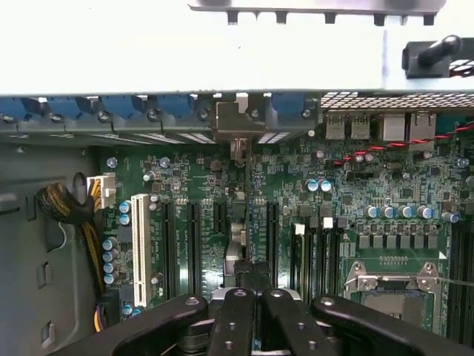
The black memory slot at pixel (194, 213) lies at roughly 22.5cm from the camera.
